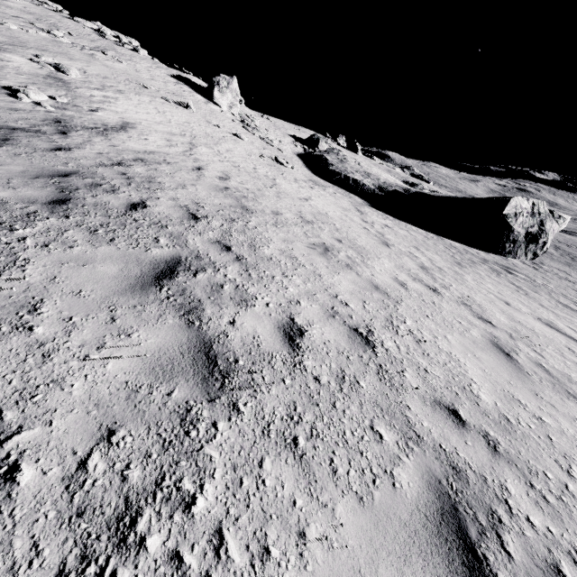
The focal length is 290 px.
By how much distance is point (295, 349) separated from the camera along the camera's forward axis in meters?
3.41

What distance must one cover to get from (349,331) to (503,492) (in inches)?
86.4

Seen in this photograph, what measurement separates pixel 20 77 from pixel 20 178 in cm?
1204

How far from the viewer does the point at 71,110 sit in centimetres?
1163

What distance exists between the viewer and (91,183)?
596cm

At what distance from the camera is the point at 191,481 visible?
6.42 feet

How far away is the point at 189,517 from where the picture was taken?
1796 millimetres

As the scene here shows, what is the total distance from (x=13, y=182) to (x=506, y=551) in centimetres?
797

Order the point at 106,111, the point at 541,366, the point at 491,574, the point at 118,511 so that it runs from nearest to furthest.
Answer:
the point at 118,511 → the point at 491,574 → the point at 541,366 → the point at 106,111

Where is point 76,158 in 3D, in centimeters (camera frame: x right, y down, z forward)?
(-530, -325, 720)

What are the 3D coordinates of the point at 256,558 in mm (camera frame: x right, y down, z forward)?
(-191, 1612, 1723)

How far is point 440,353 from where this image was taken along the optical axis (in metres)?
4.37

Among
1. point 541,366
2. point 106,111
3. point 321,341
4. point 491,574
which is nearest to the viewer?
point 491,574

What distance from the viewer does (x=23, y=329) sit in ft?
8.42

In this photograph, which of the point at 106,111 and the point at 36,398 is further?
the point at 106,111

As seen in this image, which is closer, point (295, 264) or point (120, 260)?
point (120, 260)

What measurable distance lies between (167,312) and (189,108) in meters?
23.7

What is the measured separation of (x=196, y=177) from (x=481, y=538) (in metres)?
9.86

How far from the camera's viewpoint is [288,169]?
2206cm

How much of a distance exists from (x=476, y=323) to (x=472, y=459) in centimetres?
408

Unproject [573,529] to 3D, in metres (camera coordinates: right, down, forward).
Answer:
(2.44, 2.06, 2.47)

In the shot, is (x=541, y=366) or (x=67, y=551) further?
(x=541, y=366)

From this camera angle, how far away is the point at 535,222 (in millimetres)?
25547
